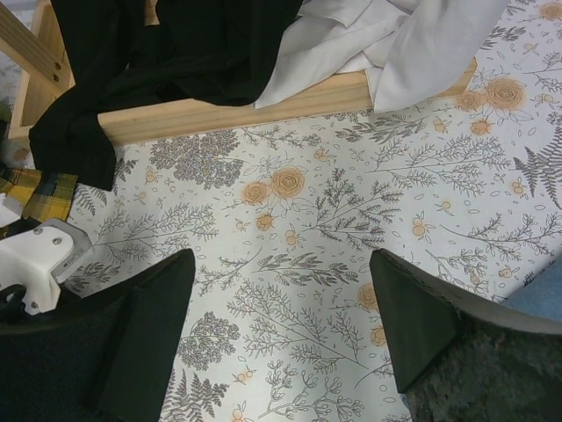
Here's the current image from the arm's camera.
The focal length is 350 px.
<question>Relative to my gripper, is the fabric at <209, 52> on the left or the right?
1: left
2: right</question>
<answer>1</answer>
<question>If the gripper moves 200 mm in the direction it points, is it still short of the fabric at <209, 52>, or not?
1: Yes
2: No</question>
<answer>1</answer>
